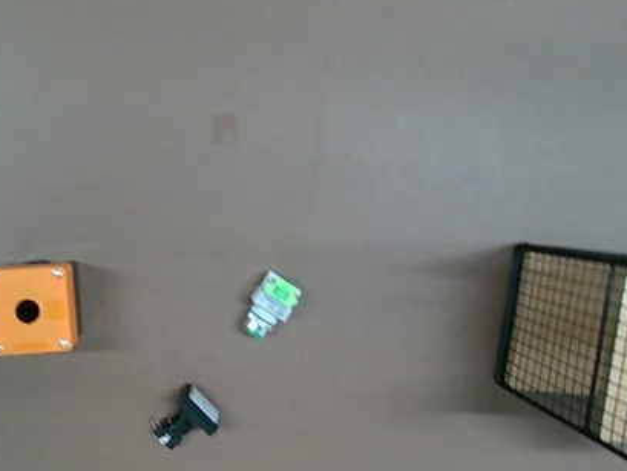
**Can you see whether the spot at pixel (207, 209) or the spot at pixel (557, 456) is farther from the camera?**
the spot at pixel (557, 456)

**What's the depth of the spot at pixel (587, 17) in this frame (centimetres)? A rough figure will do. Say it as you would aloud.**
sixty-seven centimetres

**For this image, determine the depth of the spot at pixel (347, 318). Answer in centimetres. A rough figure will do. Say it as you would aloud.**
sixty-three centimetres

**Length of the straight line joining the spot at pixel (454, 167) and the spot at pixel (100, 57) (centimetres)? A rough figure will do. Say it as you would aloud.**
thirty-seven centimetres

**Quick one: depth of the spot at pixel (367, 330) (centimetres)? A rough figure will do. Say it as you would aloud.**
sixty-four centimetres

